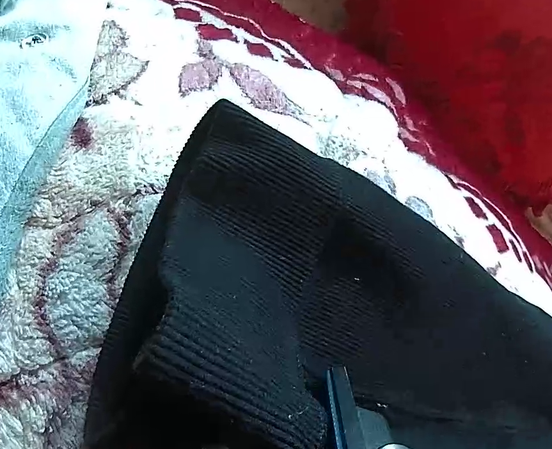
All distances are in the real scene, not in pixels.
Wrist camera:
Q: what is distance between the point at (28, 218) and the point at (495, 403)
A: 8.4 in
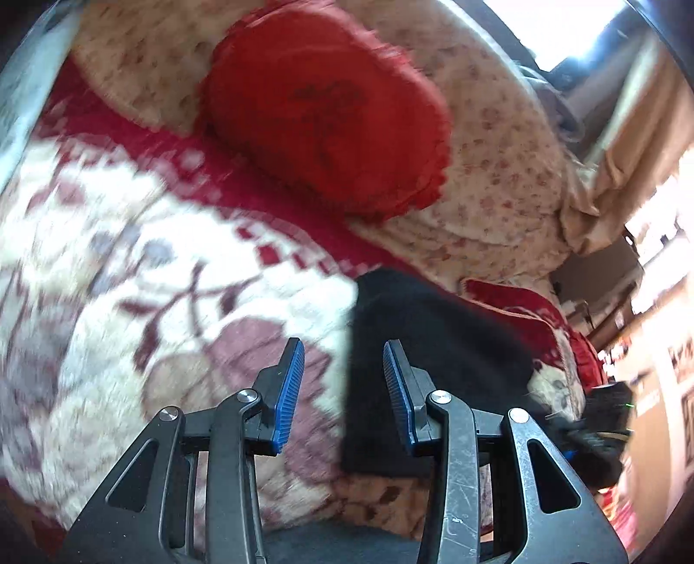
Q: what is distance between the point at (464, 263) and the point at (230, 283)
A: 21.6 in
